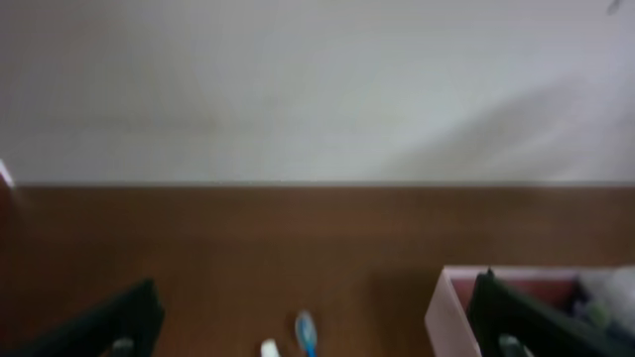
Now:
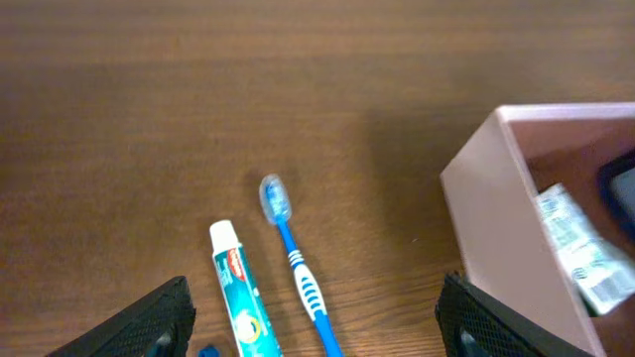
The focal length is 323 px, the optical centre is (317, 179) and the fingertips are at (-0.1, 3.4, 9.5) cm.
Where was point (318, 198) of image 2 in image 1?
[337, 334]
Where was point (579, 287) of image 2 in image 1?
out of view
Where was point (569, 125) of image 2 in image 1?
[492, 282]
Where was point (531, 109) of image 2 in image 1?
[463, 270]
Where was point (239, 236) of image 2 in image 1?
[280, 355]
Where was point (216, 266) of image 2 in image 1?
out of view
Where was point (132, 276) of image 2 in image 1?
out of view
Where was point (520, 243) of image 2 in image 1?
out of view
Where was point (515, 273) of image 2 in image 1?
out of view
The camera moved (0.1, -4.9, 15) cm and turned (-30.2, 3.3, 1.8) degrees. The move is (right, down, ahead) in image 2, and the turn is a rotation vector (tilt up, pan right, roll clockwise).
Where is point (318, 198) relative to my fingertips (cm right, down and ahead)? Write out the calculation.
Same point in image 1: (337, 334)
Lens distortion: small
Without the rotation = (337, 334) rotated by (30.2, -3.3, -1.8) degrees = (319, 153)
Disparity in y = 153 - 198 = -45 px
Pixels from centre = 153 - 179 = -26 px
Depth = (focal length · move down - pixels from centre · move ahead) / disparity = (323 · (-4.9) - (-26) · 15) / (-45) = (-1582.7 - (-390)) / (-45) = -1192.7 / (-45) = 26.5 cm
Right of the camera = (x - centre x) · depth / focal length = (318 - 317) · 26.5 / 323 = 0.1 cm
Down from the camera = (y - centre y) · depth / focal length = (198 - 179) · 26.5 / 323 = 1.6 cm
Offset = (right, down, depth) - fingertips = (0.1, 1.6, 26.5) - (-0.1, 3.4, 9.5) = (0.2, -1.8, 17.0) cm
Between the fingers? no
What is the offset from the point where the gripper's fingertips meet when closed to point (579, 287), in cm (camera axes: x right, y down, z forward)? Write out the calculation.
Same point in image 1: out of view, so can't triangulate
Estimated depth ≈ 21.7 cm
Right of the camera ≈ 17.9 cm
Down from the camera ≈ 7.4 cm
Offset = (right, down, depth) - fingertips = (17.9, 7.4, 21.7) - (-0.1, 3.4, 9.5) = (18.0, 4.0, 12.2) cm
Between the fingers? no
